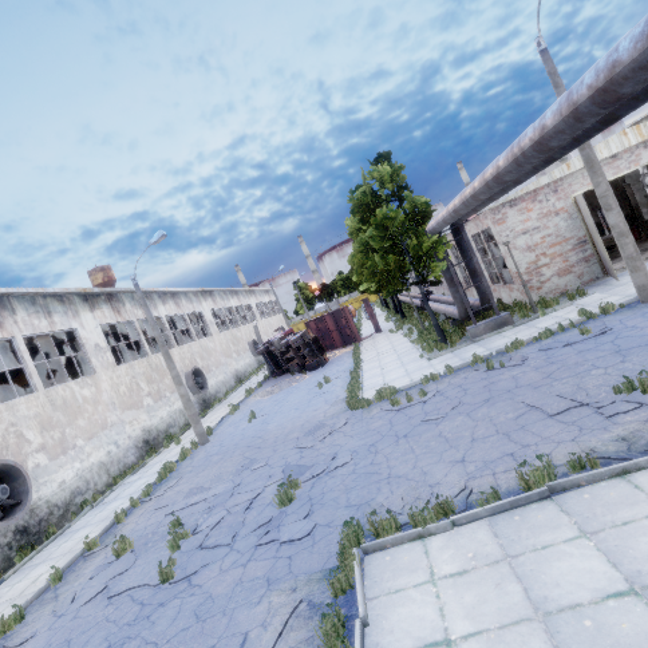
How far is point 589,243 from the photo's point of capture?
20.5 meters

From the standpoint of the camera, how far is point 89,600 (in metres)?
9.19

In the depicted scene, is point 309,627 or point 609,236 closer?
point 309,627

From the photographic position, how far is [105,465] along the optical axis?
19800 mm

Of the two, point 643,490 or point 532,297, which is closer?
point 643,490

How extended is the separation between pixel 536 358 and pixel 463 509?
25.2 ft

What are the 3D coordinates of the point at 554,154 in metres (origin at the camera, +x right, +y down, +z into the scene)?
(4.63, -3.42, 9.00)

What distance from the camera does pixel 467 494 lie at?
24.5 ft

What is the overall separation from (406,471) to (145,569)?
632 centimetres

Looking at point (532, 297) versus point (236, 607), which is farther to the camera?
point (532, 297)

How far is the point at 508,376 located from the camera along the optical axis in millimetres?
12666

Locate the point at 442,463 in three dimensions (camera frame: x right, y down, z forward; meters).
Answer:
(2.40, 2.88, 9.07)

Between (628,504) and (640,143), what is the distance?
20.1m

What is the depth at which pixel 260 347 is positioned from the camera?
35685 mm

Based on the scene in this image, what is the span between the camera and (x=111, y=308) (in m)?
25.4

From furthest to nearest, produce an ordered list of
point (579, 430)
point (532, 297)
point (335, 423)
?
1. point (532, 297)
2. point (335, 423)
3. point (579, 430)

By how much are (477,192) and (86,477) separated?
62.7ft

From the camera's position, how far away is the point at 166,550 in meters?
10.2

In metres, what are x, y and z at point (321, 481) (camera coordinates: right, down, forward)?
(-0.09, 3.88, 10.63)

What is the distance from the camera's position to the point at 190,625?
6.97 meters

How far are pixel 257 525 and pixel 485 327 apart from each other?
12.9 m

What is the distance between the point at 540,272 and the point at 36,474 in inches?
920

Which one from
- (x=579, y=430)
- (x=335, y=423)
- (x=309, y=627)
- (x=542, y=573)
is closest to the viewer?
(x=542, y=573)
